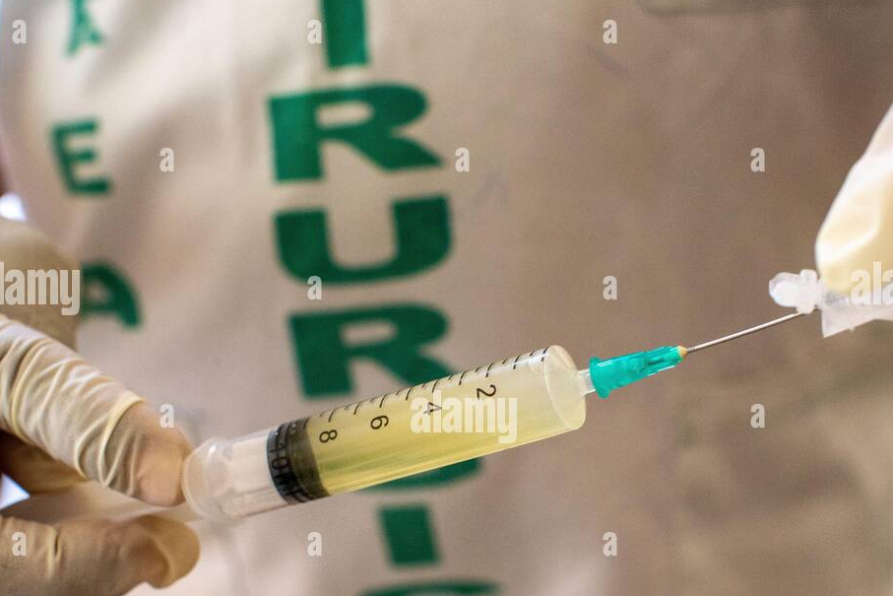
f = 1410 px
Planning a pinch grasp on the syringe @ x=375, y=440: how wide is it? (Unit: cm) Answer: 1.6
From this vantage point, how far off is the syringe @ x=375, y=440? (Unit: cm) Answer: 28.8
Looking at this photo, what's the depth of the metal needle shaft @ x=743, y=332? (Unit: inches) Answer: 11.5
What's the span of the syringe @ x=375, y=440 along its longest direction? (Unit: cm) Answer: 16.3
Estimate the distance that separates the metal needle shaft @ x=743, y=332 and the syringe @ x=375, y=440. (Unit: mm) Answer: 79
